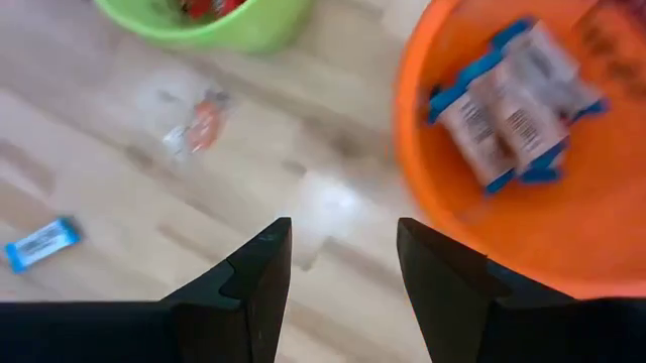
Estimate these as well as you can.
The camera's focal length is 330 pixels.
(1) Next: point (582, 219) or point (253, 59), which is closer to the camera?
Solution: point (582, 219)
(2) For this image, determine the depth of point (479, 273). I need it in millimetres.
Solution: 69
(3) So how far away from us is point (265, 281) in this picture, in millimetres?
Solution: 68
